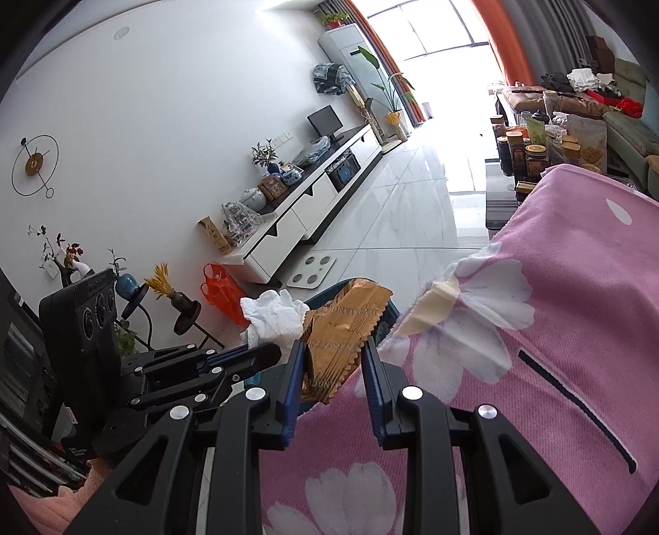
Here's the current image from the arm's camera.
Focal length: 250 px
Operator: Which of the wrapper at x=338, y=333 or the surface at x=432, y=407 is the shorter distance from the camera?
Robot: The surface at x=432, y=407
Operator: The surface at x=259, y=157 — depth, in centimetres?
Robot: 172.0 cm
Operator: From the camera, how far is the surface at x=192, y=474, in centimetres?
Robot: 5.0 cm
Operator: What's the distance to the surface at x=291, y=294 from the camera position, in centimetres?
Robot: 154.0 cm
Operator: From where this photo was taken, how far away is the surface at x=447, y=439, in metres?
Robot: 0.055 m
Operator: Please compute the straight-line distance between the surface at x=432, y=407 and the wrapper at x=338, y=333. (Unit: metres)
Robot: 0.058 m
